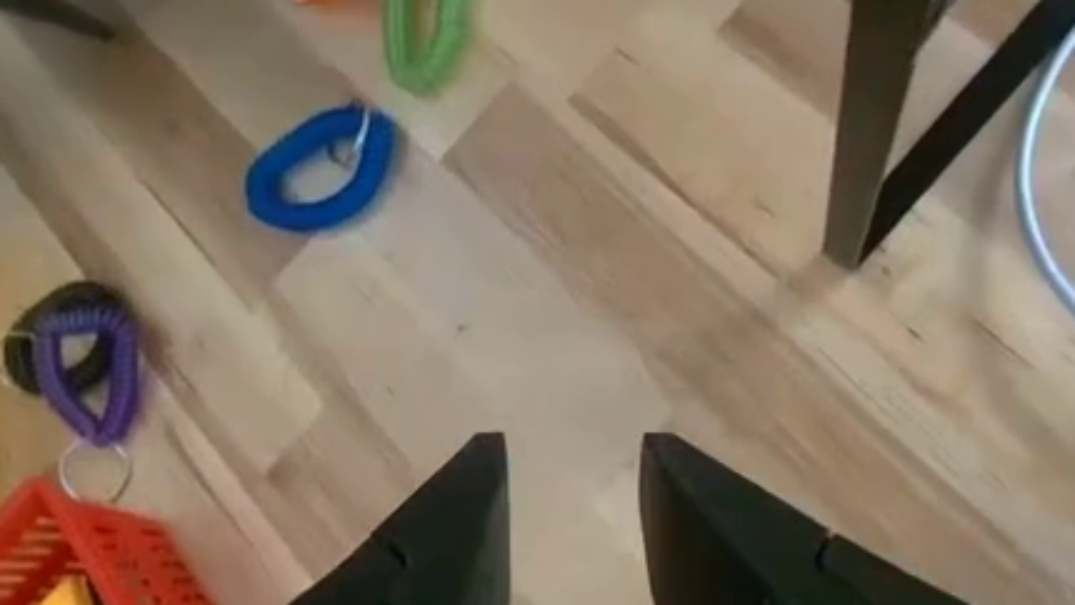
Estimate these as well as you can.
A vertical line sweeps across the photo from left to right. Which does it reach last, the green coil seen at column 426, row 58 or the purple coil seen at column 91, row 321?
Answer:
the green coil
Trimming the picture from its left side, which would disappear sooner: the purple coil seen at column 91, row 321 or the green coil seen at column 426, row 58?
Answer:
the purple coil
